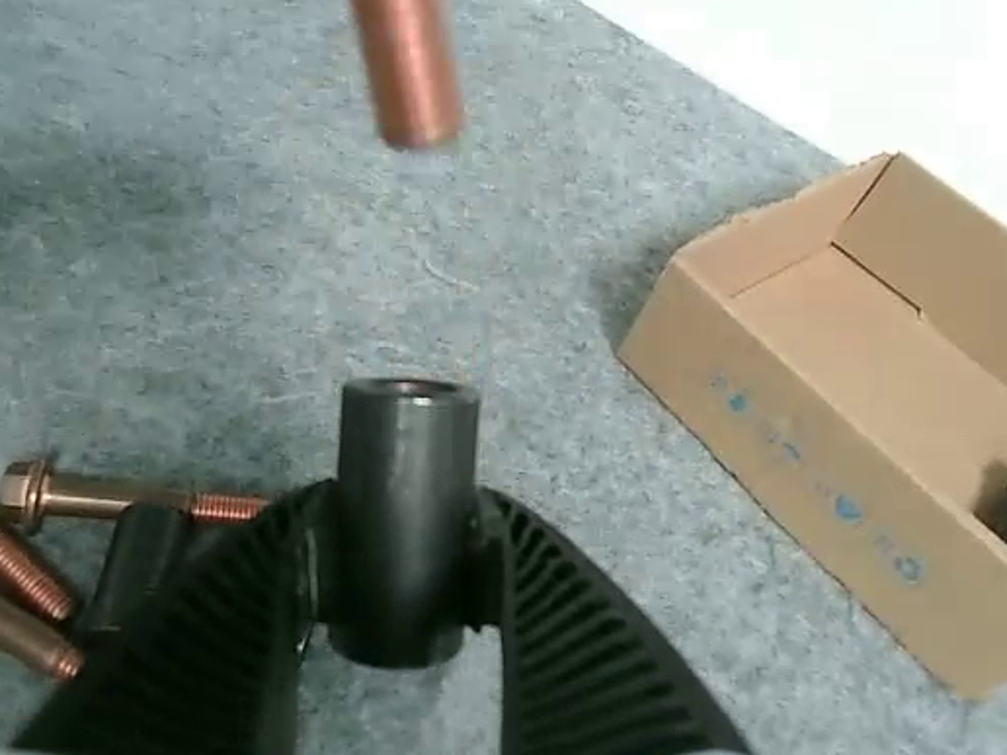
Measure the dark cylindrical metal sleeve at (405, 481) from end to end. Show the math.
True span ≈ 3.7 cm
Edge pixels: (394, 665), (412, 381)
Span in the image = sqrt((412 - 394)^2 + (665 - 381)^2) = 285 px
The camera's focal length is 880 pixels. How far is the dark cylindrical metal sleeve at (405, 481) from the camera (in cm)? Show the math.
Distance = focal length * true span / span in the image = 880 * 3.7 / 285 = 11.4 cm
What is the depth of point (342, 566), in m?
0.116
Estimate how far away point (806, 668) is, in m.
0.249
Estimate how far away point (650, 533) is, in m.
0.268
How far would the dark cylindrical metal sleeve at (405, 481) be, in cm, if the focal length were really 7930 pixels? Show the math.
Distance = focal length * true span / span in the image = 7930 * 3.7 / 285 = 103.0 cm
